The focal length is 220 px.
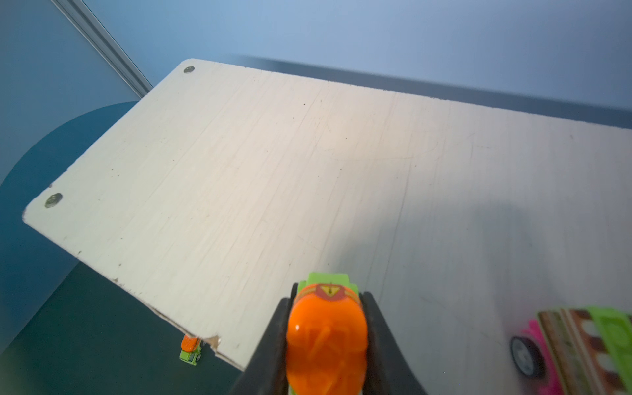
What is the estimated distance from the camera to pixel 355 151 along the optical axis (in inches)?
6.20

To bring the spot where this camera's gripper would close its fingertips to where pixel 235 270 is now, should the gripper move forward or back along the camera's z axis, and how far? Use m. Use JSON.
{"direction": "forward", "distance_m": 0.031}

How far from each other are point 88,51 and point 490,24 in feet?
2.359

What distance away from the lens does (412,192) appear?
5.36 inches

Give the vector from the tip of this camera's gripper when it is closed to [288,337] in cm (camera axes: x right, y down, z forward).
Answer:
(-0.8, -0.5, -2.5)

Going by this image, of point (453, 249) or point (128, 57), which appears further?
point (128, 57)

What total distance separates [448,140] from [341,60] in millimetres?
209

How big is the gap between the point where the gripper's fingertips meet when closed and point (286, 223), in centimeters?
5.3

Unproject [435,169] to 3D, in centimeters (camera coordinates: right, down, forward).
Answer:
(7.6, -0.8, 14.2)

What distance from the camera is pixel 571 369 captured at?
7.3 cm

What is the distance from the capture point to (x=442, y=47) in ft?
0.818

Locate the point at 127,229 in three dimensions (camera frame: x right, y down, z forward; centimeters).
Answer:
(-12.6, 2.9, 14.7)

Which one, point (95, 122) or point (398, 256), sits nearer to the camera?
point (398, 256)

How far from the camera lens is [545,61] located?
0.736 feet

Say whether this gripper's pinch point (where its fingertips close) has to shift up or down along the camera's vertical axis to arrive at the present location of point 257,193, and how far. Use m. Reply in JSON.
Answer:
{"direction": "up", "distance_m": 0.043}

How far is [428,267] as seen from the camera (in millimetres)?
114

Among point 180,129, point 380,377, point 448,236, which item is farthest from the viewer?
point 180,129

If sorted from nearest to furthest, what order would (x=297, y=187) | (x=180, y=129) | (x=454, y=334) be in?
(x=454, y=334) → (x=297, y=187) → (x=180, y=129)

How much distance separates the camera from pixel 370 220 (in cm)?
13.0

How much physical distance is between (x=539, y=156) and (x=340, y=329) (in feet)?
0.524

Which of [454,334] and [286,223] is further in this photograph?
[286,223]

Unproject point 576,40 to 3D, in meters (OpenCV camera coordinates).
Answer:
(0.240, -0.123, 0.205)

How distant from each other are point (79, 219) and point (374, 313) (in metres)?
0.204

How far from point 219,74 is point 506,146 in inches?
9.88

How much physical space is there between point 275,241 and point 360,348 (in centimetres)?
7.5

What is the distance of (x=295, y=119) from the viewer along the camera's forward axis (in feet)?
0.593

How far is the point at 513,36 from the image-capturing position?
0.219 metres
